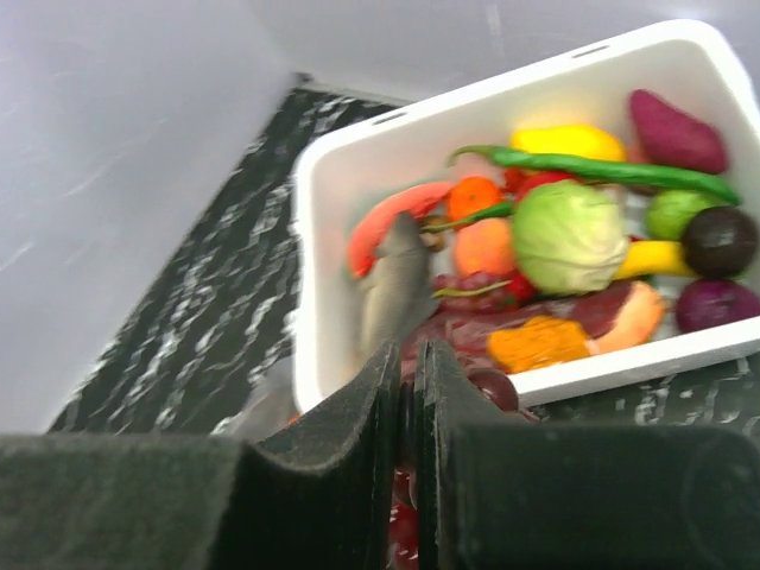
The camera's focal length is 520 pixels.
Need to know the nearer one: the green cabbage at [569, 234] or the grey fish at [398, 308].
Closer: the green cabbage
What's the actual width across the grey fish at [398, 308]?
About 7 centimeters.
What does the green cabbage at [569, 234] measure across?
Around 9 centimeters, I'd say.
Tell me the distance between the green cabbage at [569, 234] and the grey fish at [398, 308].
About 18 centimeters apart.
